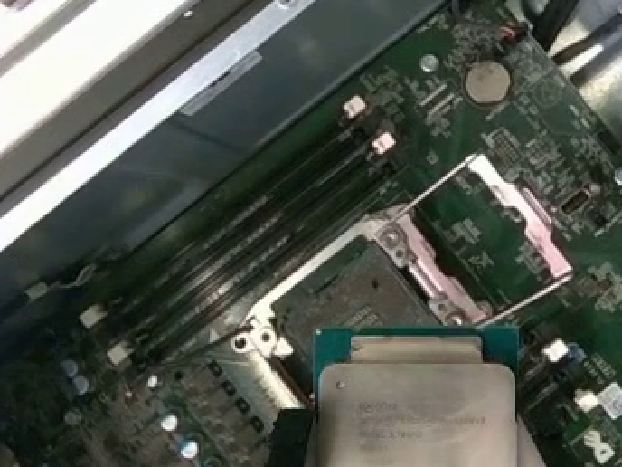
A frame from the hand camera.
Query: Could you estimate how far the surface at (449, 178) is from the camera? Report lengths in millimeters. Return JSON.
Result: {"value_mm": 319}
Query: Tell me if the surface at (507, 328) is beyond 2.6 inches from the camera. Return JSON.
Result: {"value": true}
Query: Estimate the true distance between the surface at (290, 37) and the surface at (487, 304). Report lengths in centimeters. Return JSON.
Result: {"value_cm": 15.8}
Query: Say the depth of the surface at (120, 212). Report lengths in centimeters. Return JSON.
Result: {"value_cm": 28.8}
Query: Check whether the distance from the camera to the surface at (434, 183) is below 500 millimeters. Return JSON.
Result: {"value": true}
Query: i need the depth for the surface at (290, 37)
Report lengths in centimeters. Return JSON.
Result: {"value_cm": 22.2}
